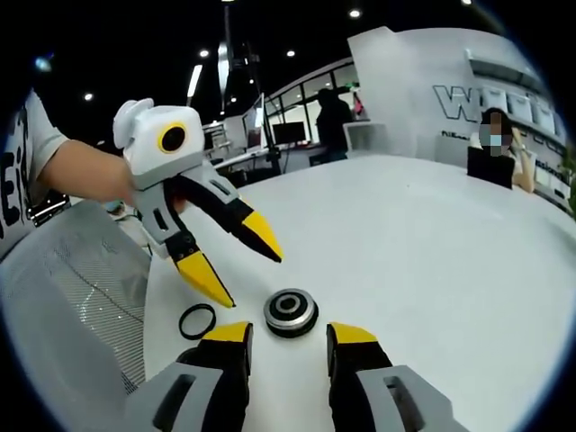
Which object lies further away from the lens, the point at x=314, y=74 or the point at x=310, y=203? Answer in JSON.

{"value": "point at x=314, y=74"}

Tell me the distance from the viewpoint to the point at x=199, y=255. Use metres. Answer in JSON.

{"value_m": 0.128}

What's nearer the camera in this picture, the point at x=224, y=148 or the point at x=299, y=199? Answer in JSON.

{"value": "point at x=299, y=199"}

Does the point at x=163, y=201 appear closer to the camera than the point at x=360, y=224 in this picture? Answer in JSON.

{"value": true}

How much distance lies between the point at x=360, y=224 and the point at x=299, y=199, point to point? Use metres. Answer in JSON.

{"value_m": 0.189}

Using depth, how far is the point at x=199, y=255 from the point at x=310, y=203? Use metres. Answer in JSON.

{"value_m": 0.303}

